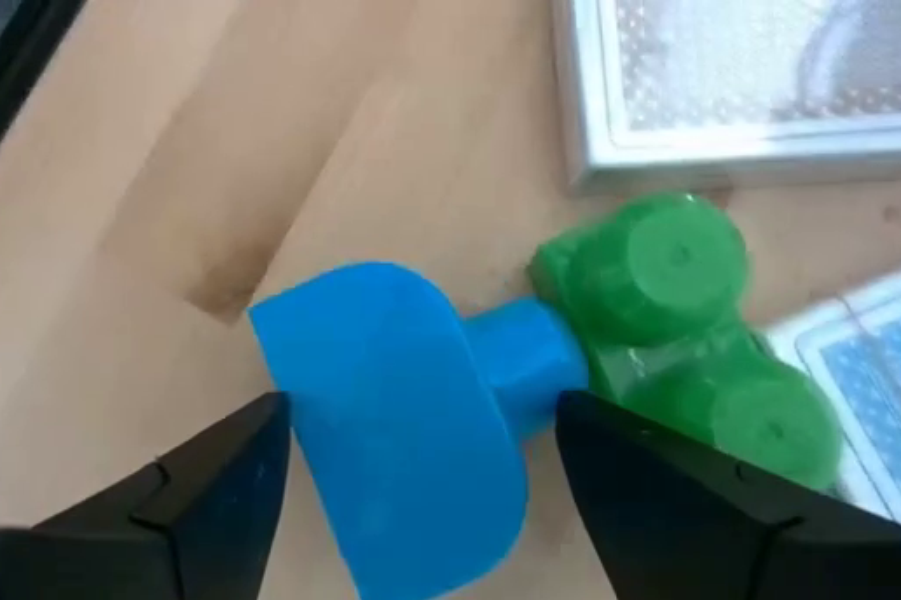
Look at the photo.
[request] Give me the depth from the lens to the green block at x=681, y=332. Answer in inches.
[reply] 4.0
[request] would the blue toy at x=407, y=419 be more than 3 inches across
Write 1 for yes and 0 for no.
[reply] 0
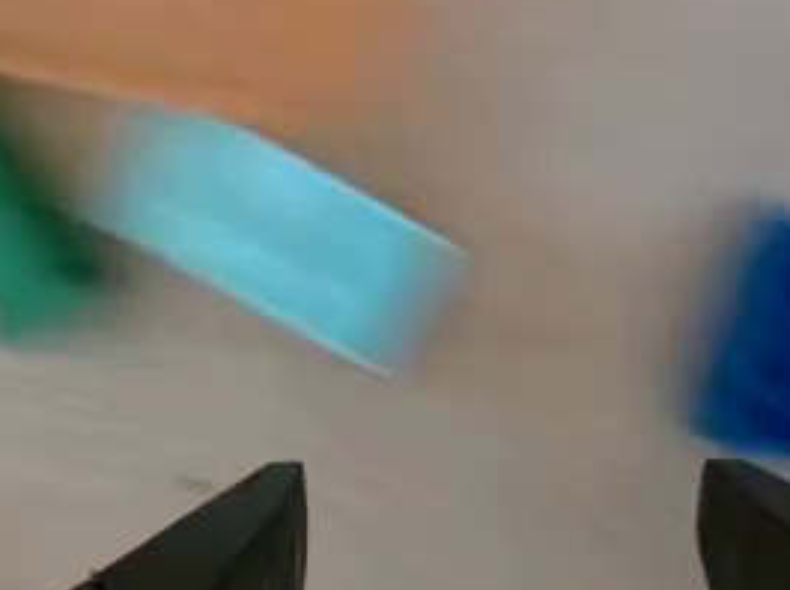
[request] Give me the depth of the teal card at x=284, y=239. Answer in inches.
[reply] 8.0
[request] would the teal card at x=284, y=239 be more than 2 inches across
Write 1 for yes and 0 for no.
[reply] 0
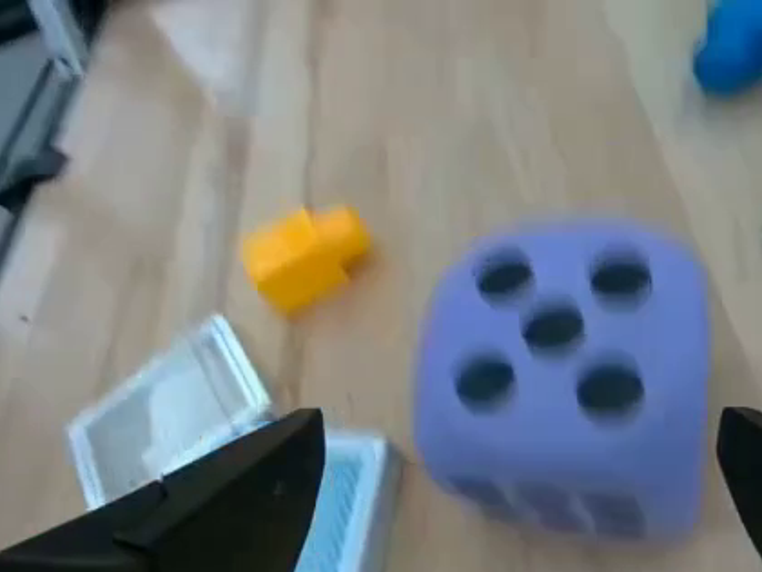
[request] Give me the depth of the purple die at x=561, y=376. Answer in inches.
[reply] 5.9
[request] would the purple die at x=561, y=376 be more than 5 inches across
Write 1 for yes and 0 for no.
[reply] 0
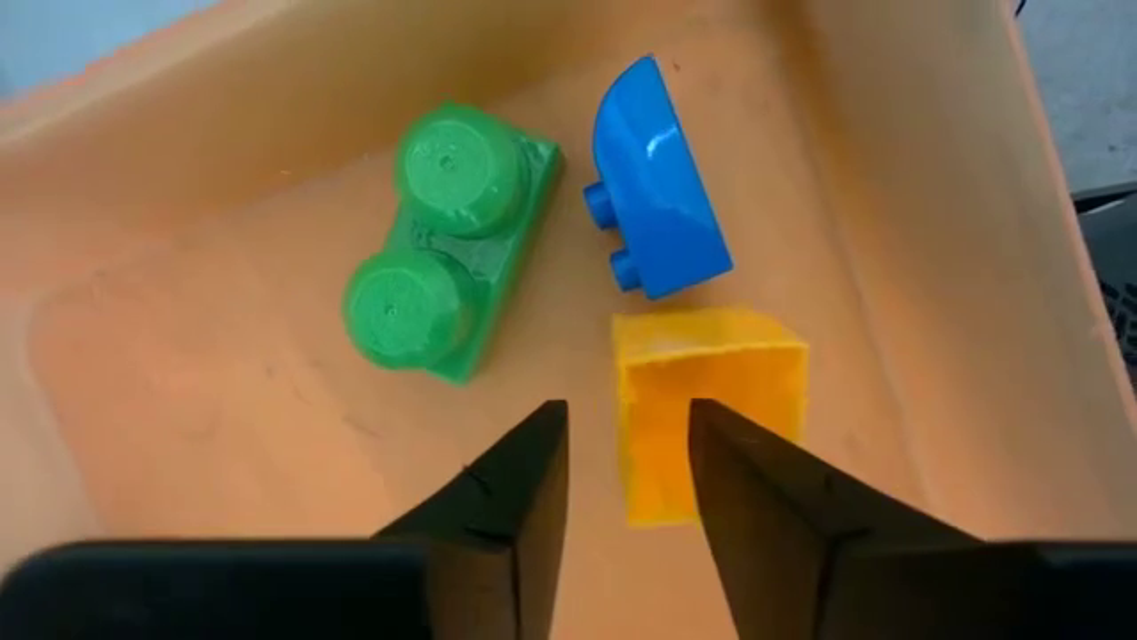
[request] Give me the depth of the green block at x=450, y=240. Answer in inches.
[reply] 5.3
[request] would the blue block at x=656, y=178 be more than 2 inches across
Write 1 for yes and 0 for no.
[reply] 0
